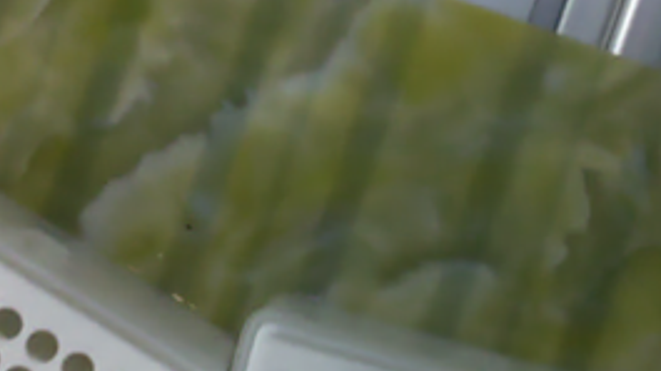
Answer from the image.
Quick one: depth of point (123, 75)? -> 335 mm.
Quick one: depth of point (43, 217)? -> 338 mm.
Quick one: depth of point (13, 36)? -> 335 mm.
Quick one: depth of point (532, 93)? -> 332 mm.
